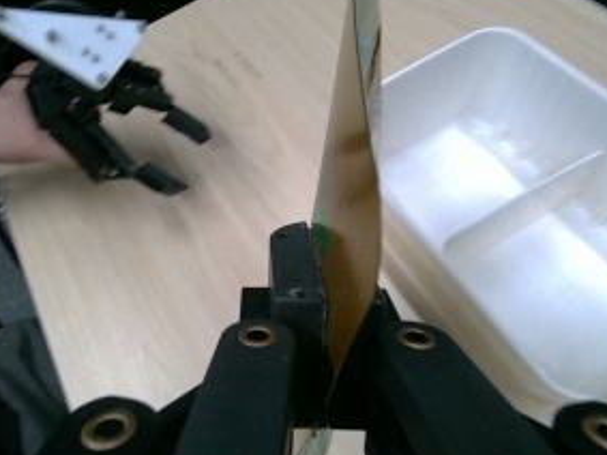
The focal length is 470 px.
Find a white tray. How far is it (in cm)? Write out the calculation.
Position in the image: (550, 198)
Opposite edges: (546, 50), (546, 393)
Span in the image = 393 - 50 = 343 px
True span: about 22.7 cm
Distance = focal length * true span / span in the image = 470 * 22.7 / 343 = 31.1 cm
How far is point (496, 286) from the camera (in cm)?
33.9
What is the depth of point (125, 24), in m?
0.310
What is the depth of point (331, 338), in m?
0.079
